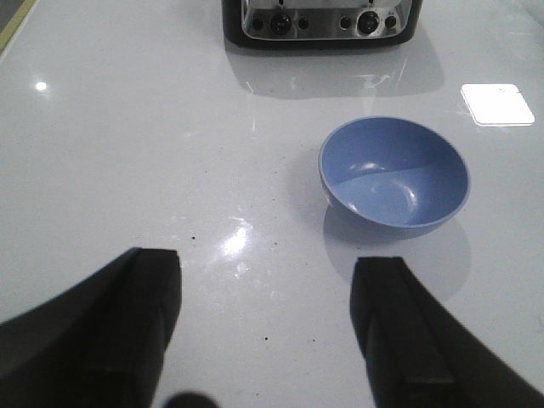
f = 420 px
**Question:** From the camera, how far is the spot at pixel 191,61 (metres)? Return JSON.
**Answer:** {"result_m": 0.572}

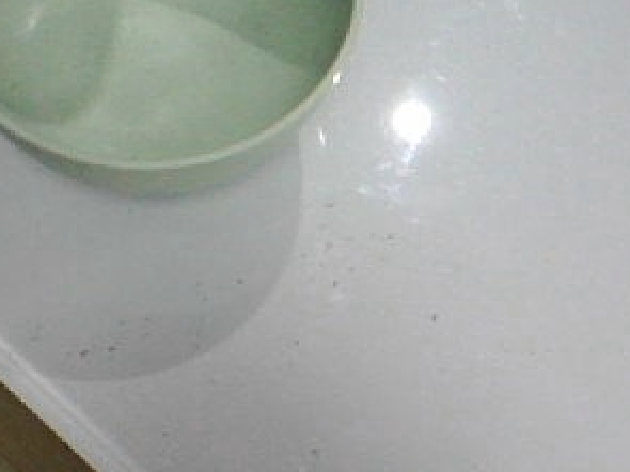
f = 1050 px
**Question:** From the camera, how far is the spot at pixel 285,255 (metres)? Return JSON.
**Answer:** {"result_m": 0.359}

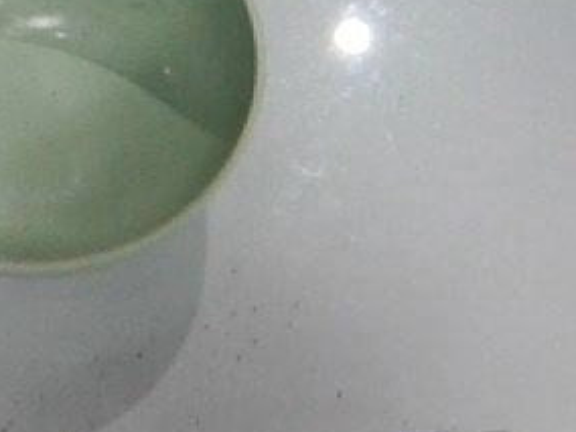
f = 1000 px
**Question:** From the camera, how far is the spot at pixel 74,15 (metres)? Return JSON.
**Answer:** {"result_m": 0.337}

